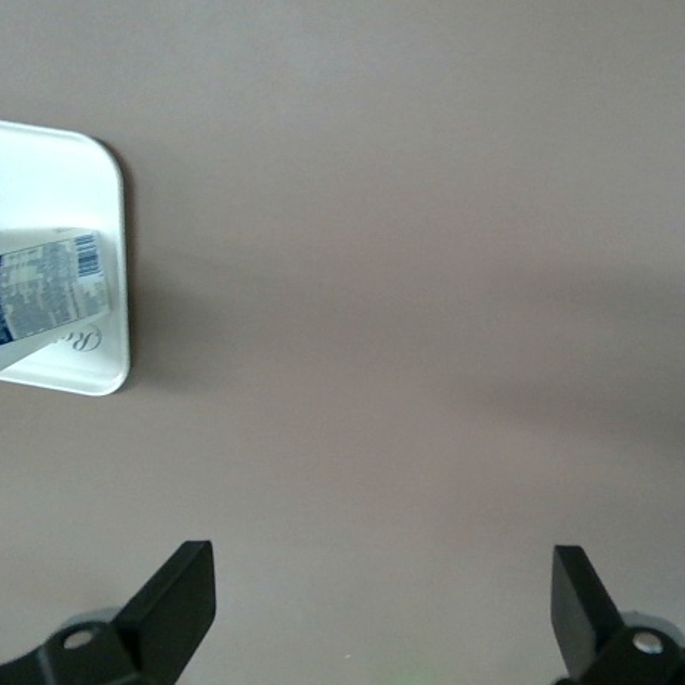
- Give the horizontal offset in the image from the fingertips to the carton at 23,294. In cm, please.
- Roughly 26.7 cm to the left.
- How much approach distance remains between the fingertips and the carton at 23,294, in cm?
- About 24.3 cm.
